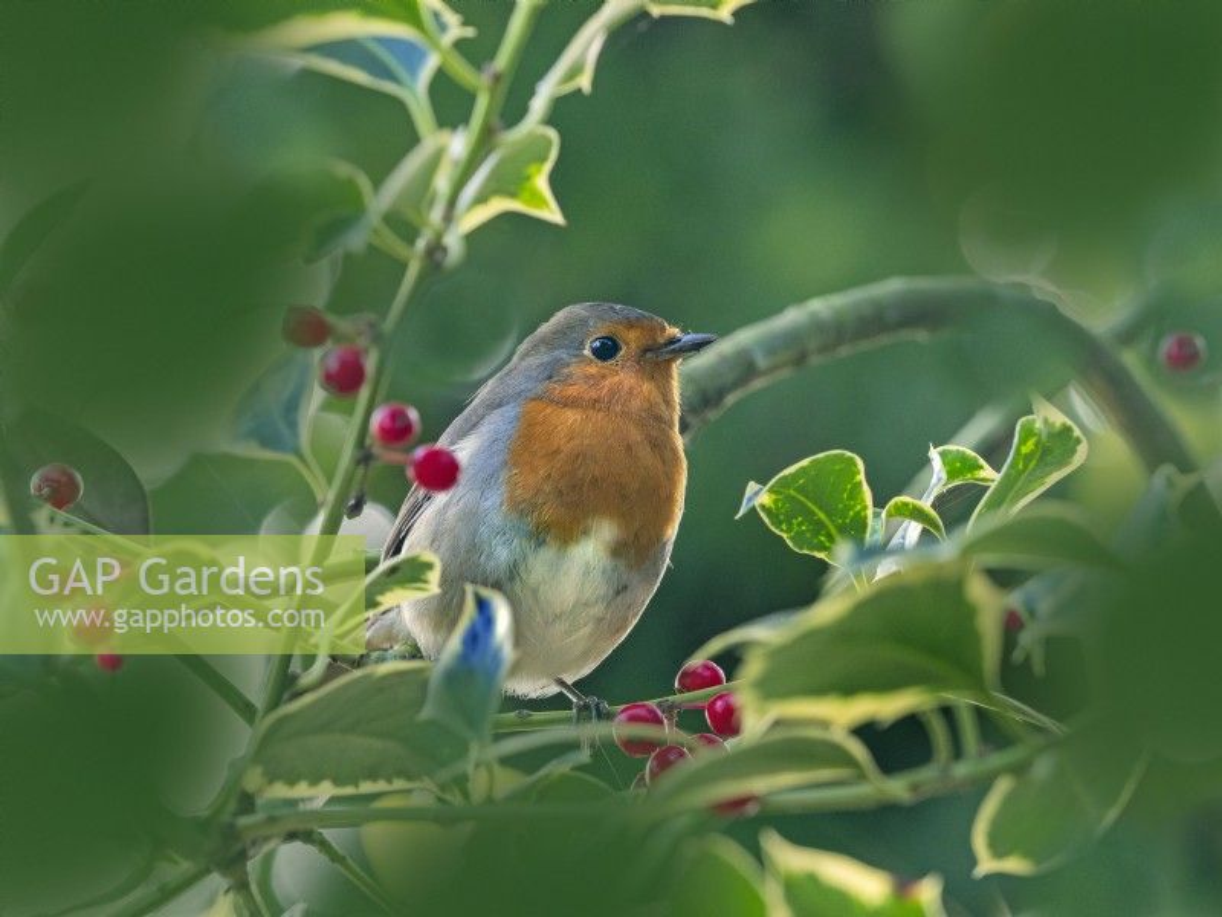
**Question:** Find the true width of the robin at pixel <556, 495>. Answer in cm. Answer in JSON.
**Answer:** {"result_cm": 6.1}

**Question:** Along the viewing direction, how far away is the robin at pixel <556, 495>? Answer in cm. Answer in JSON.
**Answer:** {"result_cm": 54.9}

